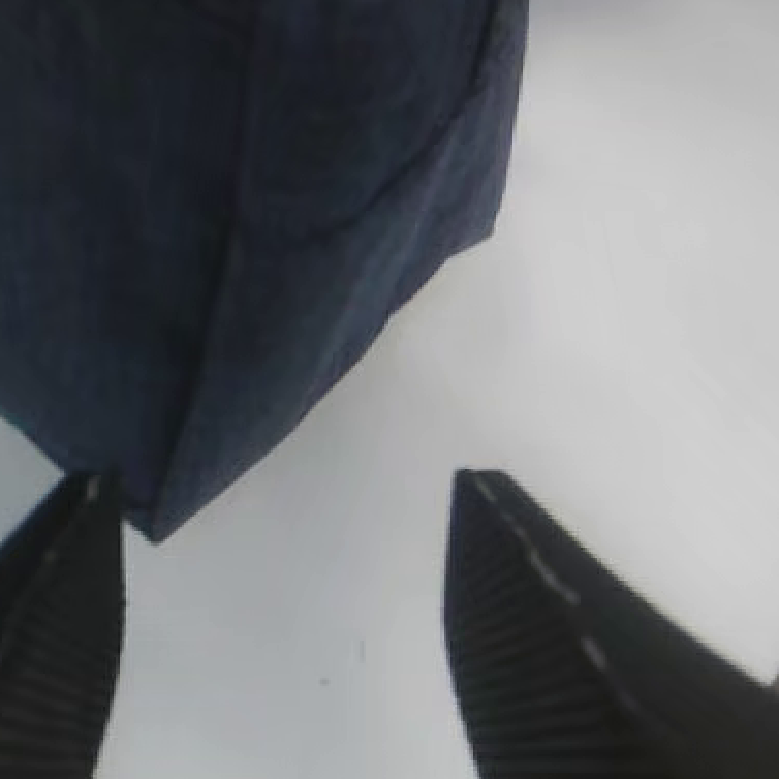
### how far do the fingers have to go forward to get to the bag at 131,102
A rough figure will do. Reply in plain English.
The bag at 131,102 lies ahead of the gripper tips, along the gripper axis, by 3 centimeters.

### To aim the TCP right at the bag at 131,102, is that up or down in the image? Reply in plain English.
From the wrist cam's viewpoint, getting the tool on the bag at 131,102 means going up.

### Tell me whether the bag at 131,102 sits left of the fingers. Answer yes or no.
yes

